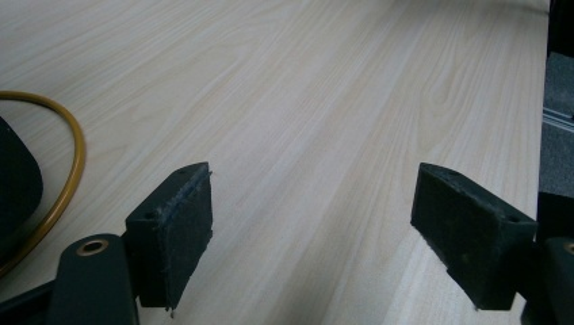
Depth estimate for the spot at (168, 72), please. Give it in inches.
Estimated at 9.2 in.
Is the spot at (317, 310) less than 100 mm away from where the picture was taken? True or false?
false
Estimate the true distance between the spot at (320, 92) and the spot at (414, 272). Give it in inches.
Estimated: 5.5 in.
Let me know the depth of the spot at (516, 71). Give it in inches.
It's about 9.8 in away.
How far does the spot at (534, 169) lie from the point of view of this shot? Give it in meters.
That's 0.188 m.
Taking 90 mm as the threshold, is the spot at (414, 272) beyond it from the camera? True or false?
true
